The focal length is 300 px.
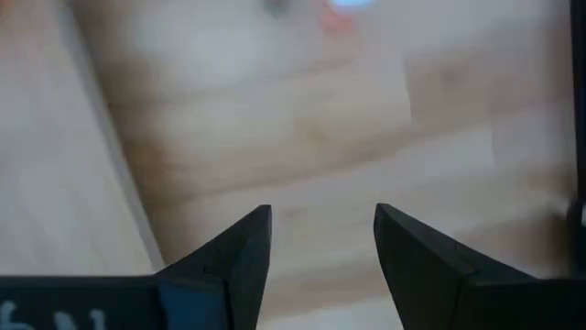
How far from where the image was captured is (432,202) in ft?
0.715

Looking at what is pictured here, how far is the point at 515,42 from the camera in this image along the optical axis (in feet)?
0.638

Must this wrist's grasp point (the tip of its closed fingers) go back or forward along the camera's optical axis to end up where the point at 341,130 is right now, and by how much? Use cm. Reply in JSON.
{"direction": "forward", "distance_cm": 9.9}

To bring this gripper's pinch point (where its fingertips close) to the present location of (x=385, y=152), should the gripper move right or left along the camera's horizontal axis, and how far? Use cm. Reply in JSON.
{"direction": "right", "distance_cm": 5.4}

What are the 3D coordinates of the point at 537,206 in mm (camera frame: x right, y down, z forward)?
(179, 30, 217)

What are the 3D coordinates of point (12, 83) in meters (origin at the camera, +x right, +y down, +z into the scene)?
(-0.155, -0.045, 0.161)

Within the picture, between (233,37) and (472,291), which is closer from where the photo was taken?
(472,291)

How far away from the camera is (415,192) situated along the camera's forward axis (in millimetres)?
216

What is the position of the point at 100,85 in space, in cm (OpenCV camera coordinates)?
(-13.6, -5.6, 20.5)

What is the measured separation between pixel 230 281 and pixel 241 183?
160mm

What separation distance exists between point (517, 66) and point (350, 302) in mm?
209

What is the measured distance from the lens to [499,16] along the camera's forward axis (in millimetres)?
192

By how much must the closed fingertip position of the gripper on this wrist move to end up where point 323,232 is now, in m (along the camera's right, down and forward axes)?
(0.011, 0.031, 0.115)

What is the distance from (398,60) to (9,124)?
238 millimetres

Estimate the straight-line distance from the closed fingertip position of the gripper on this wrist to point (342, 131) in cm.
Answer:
11.0

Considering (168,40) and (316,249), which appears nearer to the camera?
(168,40)

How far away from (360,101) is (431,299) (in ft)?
0.510

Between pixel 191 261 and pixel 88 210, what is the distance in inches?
6.05

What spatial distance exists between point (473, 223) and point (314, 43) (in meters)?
0.175

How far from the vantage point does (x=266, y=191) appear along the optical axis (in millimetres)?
218

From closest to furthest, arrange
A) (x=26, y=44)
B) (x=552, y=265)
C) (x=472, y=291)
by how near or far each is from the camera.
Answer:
(x=472, y=291)
(x=26, y=44)
(x=552, y=265)

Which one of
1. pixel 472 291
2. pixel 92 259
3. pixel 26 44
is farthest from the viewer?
pixel 92 259

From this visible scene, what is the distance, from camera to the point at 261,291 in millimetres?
88

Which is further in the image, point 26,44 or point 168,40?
point 168,40

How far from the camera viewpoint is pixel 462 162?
21.2cm

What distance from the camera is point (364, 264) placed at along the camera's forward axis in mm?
229

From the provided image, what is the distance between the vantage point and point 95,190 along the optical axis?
0.175 meters
